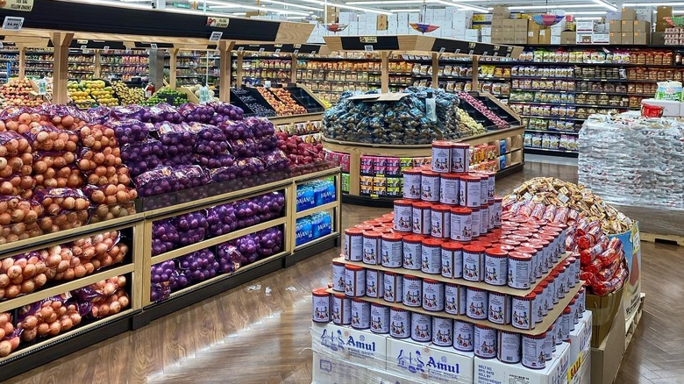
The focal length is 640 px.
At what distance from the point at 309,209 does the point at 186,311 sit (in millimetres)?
1677

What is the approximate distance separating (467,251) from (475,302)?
0.72 feet

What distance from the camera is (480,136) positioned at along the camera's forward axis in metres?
9.49

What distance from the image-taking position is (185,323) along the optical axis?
4250mm

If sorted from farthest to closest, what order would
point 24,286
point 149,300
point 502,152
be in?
1. point 502,152
2. point 149,300
3. point 24,286

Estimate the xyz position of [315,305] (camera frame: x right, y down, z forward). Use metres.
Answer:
(-0.13, 0.55, 3.06)

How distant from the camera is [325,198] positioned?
238 inches

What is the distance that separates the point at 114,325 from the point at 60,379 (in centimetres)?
60

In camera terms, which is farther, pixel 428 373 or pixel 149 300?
pixel 149 300

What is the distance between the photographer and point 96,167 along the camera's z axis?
404 cm

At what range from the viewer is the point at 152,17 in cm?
532

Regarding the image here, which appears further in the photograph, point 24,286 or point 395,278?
point 24,286

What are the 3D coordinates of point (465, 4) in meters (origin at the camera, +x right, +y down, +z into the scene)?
(3.47, -5.27, 17.89)

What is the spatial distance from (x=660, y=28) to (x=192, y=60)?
1235 centimetres

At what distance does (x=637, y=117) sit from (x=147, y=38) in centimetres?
529

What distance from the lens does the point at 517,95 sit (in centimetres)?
1357

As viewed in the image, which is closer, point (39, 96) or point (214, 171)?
point (214, 171)

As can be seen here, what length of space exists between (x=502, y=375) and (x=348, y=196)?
5.80 m

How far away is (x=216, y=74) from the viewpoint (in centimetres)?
1797

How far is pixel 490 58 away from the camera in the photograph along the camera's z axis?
12.7 m

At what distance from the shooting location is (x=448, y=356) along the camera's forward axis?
107 inches

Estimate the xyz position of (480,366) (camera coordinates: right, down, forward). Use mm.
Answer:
(583, 739, 2686)

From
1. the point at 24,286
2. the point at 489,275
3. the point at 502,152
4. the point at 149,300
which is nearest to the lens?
the point at 489,275
